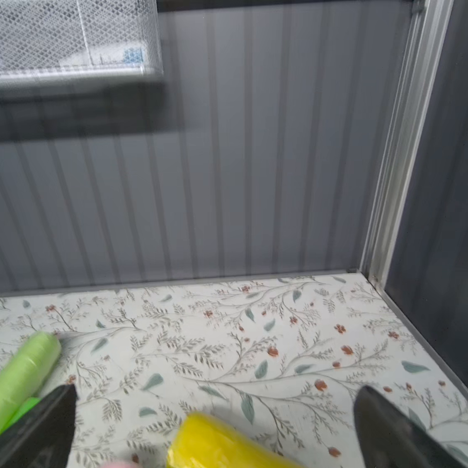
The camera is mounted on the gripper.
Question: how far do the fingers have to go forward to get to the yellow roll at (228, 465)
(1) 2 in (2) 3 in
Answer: 2

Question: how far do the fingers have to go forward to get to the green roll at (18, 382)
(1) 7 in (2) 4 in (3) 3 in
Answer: 1

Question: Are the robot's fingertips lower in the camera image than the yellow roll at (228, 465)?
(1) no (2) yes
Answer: 1

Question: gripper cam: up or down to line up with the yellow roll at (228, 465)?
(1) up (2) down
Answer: 2

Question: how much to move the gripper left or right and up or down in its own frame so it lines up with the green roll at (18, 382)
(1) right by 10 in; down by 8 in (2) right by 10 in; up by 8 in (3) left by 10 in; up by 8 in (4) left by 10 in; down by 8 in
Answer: 4

